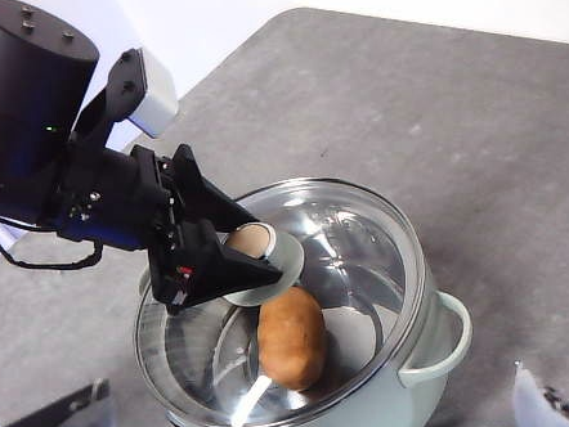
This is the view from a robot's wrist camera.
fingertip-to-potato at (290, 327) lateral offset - left 2.3 centimeters
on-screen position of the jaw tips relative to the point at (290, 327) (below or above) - below
